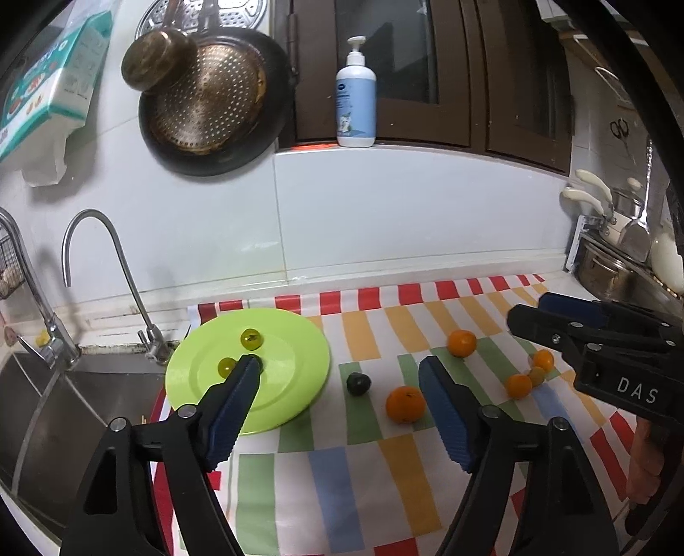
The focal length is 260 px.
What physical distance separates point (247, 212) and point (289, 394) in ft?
0.852

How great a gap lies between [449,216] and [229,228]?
0.369 metres

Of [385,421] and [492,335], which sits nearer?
[385,421]

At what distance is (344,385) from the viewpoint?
0.978 ft

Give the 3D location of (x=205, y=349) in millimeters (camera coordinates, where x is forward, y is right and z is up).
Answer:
(337, -191, -84)

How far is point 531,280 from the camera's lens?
48.0cm

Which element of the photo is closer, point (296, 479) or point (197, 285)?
point (296, 479)

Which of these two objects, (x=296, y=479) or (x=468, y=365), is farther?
(x=468, y=365)

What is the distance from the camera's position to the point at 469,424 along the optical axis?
0.069m

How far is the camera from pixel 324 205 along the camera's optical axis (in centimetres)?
37.8

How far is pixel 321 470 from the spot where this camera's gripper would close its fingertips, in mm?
155

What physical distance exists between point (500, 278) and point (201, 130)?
1.935 feet

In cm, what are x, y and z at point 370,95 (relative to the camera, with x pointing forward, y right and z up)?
(30.6, 4.5, 28.6)

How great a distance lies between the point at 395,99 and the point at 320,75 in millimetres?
137

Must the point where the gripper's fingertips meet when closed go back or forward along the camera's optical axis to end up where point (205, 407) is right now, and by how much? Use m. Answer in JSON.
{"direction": "back", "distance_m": 0.055}

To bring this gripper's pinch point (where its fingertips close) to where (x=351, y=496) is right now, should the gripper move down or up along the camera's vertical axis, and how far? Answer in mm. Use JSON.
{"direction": "down", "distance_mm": 148}

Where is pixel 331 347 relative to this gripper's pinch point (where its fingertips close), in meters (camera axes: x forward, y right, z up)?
(0.225, -0.010, -0.044)

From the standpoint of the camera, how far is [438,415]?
8.8cm

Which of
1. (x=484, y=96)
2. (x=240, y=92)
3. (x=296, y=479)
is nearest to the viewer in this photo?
(x=296, y=479)

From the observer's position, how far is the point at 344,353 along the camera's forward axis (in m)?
0.344

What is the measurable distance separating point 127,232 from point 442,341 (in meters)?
0.532

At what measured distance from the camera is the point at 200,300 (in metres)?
0.401

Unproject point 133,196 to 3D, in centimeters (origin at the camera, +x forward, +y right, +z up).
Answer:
(30.1, -32.5, 14.9)

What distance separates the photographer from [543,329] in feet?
0.334

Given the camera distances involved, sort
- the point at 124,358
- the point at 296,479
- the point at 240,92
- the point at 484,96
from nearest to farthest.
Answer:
the point at 296,479 < the point at 240,92 < the point at 124,358 < the point at 484,96

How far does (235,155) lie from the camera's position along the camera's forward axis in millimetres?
293

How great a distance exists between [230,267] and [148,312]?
19.4cm
